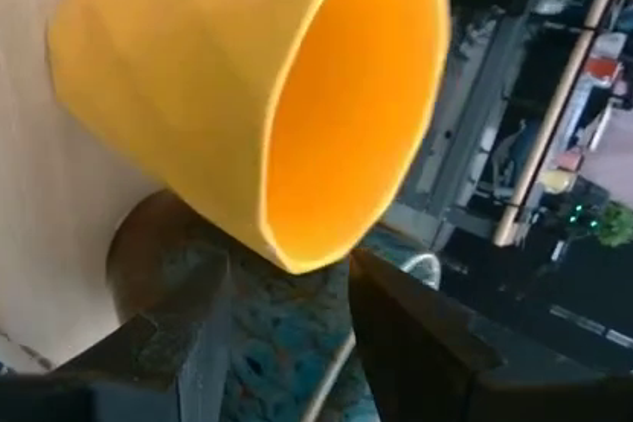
<question>Is the claw hovering to the right of the orange mug at (221, 76)? Reply YES or NO.</question>
<answer>YES</answer>
<question>In the image, to move the orange mug at (221, 76) to the dark mug at (275, 294), is the direction down or up?</question>
<answer>down</answer>
<question>If the gripper moves 2.9 inches straight forward, do its fingertips overshoot the position level with the dark mug at (275, 294)? Reply YES or NO.</question>
<answer>YES</answer>
